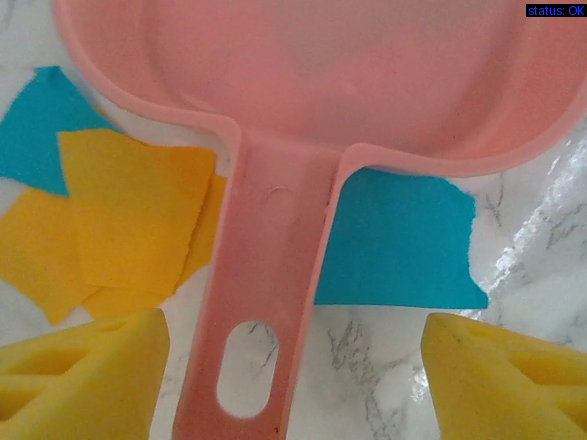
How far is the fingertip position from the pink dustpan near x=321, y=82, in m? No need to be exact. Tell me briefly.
That's about 0.08 m.

